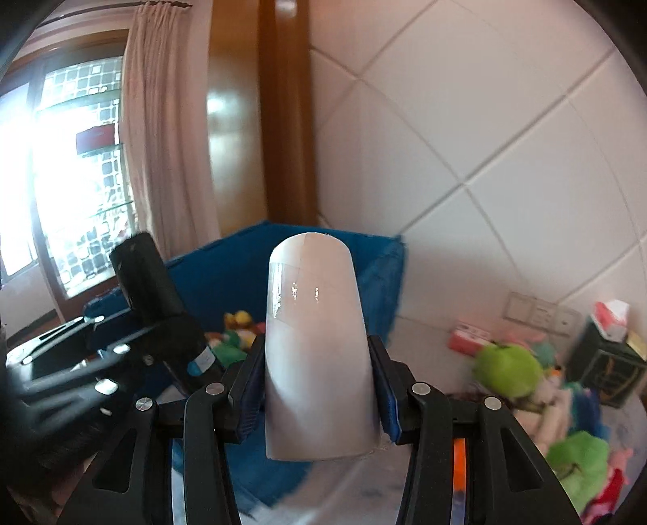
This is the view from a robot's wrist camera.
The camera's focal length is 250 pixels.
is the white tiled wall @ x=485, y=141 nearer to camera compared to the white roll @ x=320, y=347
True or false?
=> false
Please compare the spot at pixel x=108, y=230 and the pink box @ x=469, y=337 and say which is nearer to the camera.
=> pink box @ x=469, y=337
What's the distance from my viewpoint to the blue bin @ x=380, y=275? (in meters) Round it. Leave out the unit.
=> 0.37
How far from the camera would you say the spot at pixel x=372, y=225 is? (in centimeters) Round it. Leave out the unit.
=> 69
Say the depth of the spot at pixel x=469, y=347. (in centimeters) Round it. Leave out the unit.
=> 54
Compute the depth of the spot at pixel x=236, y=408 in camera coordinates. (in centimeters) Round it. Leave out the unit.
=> 7
